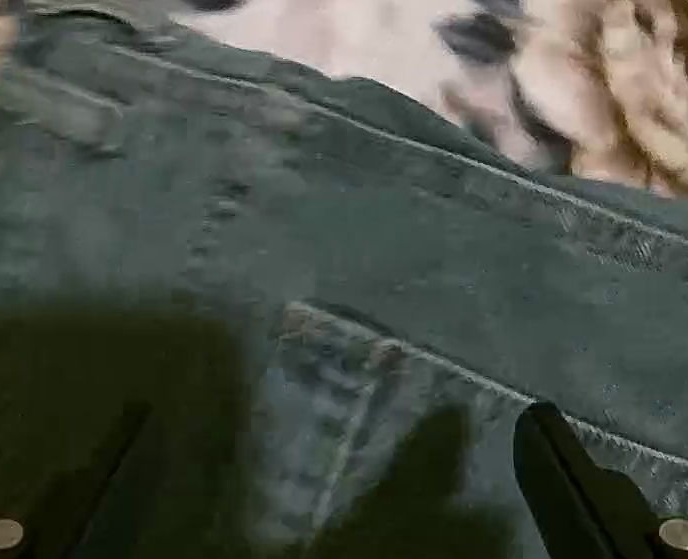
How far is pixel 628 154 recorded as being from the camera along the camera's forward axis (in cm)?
15.3

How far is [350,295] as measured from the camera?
0.153 meters

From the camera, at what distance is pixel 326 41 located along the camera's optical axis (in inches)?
6.69

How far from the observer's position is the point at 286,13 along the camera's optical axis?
17.4 centimetres

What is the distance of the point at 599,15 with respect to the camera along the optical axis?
6.41 inches

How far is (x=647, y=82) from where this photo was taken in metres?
0.156

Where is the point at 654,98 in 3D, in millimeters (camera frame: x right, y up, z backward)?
(91, 51, -155)

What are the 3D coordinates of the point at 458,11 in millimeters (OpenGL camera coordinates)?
(35, 79, -166)

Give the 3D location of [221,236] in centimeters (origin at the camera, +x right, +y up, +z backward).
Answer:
(-3.3, 1.1, -16.0)

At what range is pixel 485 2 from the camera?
0.545ft

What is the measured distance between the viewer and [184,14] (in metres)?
0.180

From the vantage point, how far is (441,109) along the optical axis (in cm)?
16.2
